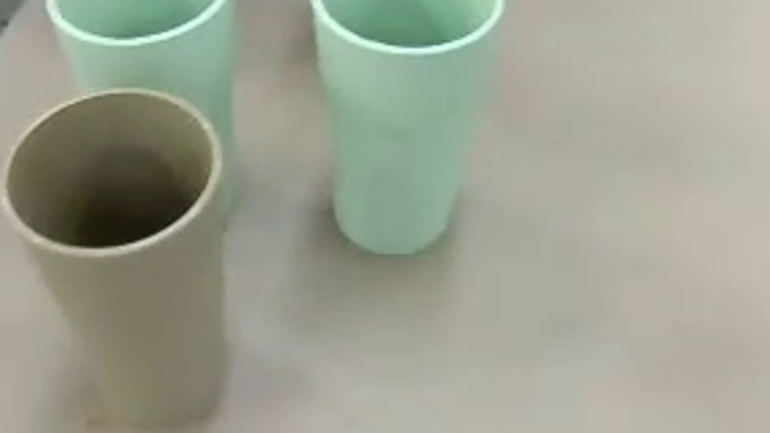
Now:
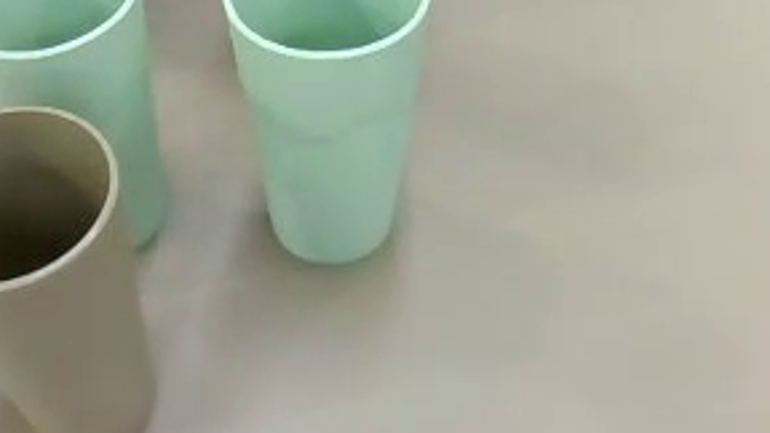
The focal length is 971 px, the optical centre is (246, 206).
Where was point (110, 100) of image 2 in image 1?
[197, 89]
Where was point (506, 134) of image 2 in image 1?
[555, 138]
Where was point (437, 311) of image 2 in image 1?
[493, 299]
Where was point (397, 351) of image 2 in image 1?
[456, 335]
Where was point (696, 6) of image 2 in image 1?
[730, 25]
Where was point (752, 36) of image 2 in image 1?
out of view
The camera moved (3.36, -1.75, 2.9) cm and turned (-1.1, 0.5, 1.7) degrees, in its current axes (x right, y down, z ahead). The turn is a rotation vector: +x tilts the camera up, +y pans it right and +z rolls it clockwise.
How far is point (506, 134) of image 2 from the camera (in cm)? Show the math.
Same point in image 1: (555, 138)
Lens distortion: too large to triangulate
Estimated depth ≈ 56.2 cm
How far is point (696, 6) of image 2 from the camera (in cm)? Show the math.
Same point in image 1: (730, 25)
Lens distortion: too large to triangulate
Estimated depth ≈ 62.7 cm
